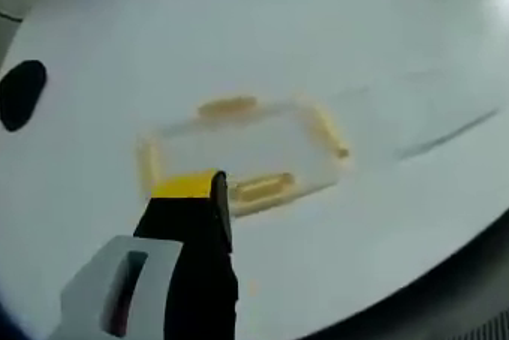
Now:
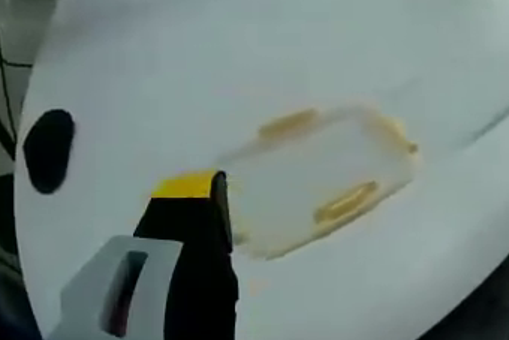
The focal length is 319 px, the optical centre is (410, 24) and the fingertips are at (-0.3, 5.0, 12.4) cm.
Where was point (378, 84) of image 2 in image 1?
[327, 87]
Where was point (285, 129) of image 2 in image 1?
[225, 112]
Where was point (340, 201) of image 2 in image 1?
[252, 184]
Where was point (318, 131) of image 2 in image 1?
[259, 119]
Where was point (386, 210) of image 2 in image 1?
[305, 206]
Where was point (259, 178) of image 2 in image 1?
[194, 153]
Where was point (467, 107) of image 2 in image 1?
[415, 122]
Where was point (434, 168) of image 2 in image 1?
[365, 175]
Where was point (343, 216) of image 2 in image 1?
[258, 201]
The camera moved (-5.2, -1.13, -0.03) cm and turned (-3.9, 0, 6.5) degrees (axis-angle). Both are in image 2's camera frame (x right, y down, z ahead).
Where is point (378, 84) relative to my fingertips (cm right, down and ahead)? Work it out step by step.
Same point in image 1: (327, 87)
Lens distortion: small
Without the rotation = (327, 87) rotated by (3.9, 0, -6.5) degrees = (334, 74)
Disparity in x = 334 - 378 = -44 px
Pixels from centre = 334 - 410 = -76 px
Depth = (focal length * move right - pixels from centre * move ahead) / disparity = (319 * (-5.2) - (-76) * (-0.03)) / (-44) = (-1658.8 - 2.28) / (-44) = -1661.08 / (-44) = 37.8 cm
Right of the camera ≈ -3.9 cm
Down from the camera ≈ 7.2 cm
Offset = (right, down, depth) - fingertips = (-3.9, 7.2, 37.8) - (-0.3, 5.0, 12.4) = (-3.6, 2.2, 25.4) cm
Would closing now pinch that exact spot? no
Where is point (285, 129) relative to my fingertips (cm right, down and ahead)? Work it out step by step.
Same point in image 1: (225, 112)
Lens distortion: too large to triangulate
Depth ≈ 27.4 cm
Right of the camera ≈ -11.9 cm
Down from the camera ≈ 9.9 cm
Offset = (right, down, depth) - fingertips = (-11.9, 9.9, 27.4) - (-0.3, 5.0, 12.4) = (-11.6, 4.9, 15.0) cm
Would closing now pinch that exact spot? no
